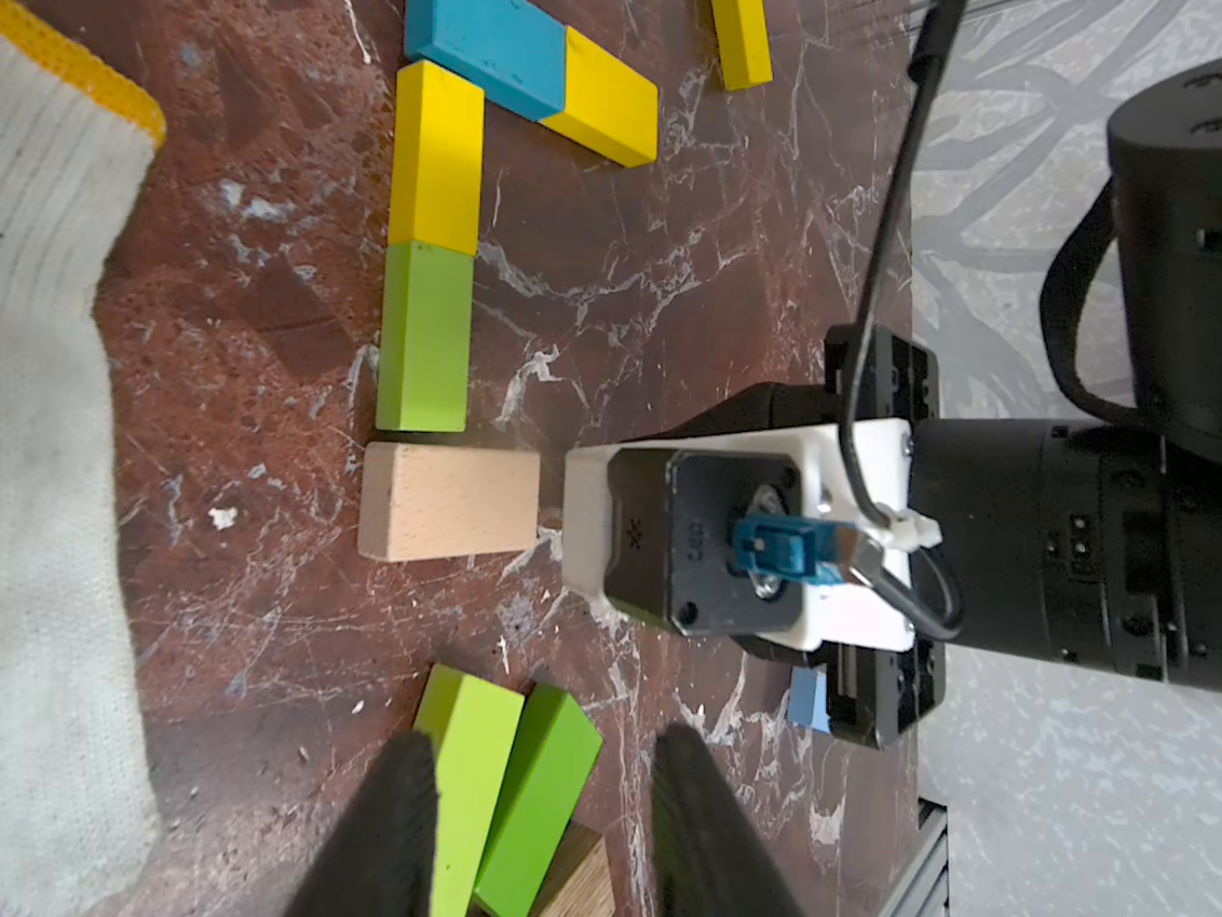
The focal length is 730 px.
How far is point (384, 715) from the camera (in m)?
0.206
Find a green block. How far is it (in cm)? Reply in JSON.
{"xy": [553, 758], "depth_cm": 23.7}
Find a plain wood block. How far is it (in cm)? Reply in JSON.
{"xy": [445, 498], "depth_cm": 20.6}
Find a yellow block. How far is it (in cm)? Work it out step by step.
Pixel: (610, 97)
Opposite edges: (583, 145), (625, 64)
Size in the image = √((625 - 583)² + (145 - 64)²) = 91 px
Actual size ≈ 3.7 cm
Depth = focal length × actual size / size in the image = 730 × 3.7 / 91 = 29.7 cm
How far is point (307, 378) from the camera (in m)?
0.191
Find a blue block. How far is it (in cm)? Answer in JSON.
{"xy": [474, 25], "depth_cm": 22.2}
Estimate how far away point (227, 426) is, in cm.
17.4
